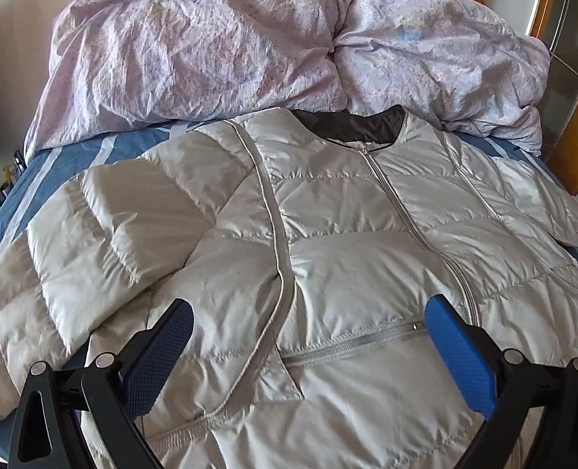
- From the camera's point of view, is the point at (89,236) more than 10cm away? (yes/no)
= yes
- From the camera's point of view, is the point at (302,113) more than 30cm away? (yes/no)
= yes
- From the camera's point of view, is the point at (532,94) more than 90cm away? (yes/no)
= no
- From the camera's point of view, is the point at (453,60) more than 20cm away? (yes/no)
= yes
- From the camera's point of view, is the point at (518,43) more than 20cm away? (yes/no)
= yes
